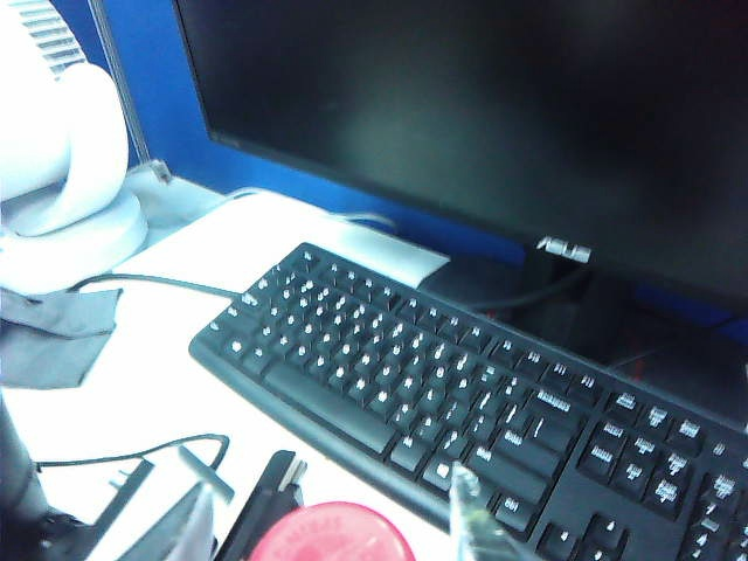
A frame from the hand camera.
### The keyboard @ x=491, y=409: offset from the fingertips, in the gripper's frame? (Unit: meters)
0.080 right, 0.182 down and 0.200 forward

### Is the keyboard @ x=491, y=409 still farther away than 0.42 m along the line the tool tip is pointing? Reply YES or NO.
NO

